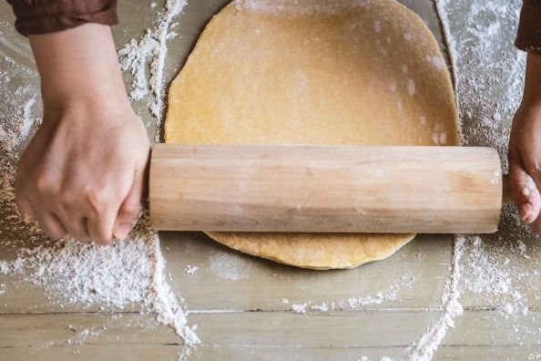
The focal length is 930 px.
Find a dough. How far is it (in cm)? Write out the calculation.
Position in the image: (315, 89)
Opposite edges: (200, 37), (454, 144)
Size in pixels = √((454 − 200)² + (144 − 37)²) = 276 px
Actual size ≈ 21.3 cm
Depth = focal length × actual size / size in pixels = 930 × 21.3 / 276 = 71.8 cm
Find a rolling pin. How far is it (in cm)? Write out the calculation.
Position in the image: (326, 188)
Opposite edges: (148, 188), (506, 190)
Size in pixels = √((506 − 148)² + (190 − 188)²) = 358 px
Actual size ≈ 24.4 cm
Depth = focal length × actual size / size in pixels = 930 × 24.4 / 358 = 63.4 cm
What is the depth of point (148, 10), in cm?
76.0
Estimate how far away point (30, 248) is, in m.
0.689
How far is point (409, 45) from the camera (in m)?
0.730
